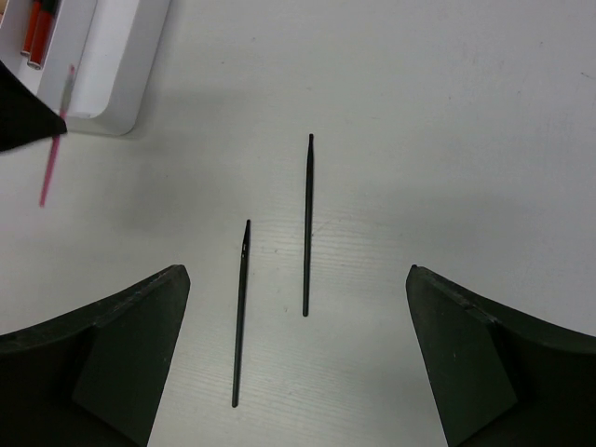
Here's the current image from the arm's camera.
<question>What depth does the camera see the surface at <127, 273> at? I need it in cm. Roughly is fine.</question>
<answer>Relative to the camera, the surface at <127, 273> sits at a depth of 35 centimetres.</answer>
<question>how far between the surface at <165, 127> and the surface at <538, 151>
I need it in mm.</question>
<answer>The vector from the surface at <165, 127> to the surface at <538, 151> has a length of 340 millimetres.</answer>
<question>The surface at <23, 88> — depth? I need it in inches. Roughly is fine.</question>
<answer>The z-distance from the camera to the surface at <23, 88> is 10 inches.</answer>
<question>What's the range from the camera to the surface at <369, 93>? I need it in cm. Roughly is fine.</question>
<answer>Measured from the camera, the surface at <369, 93> is 33 centimetres away.</answer>
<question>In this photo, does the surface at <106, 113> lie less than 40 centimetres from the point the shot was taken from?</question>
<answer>Yes</answer>
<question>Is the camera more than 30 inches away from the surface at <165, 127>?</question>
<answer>No</answer>
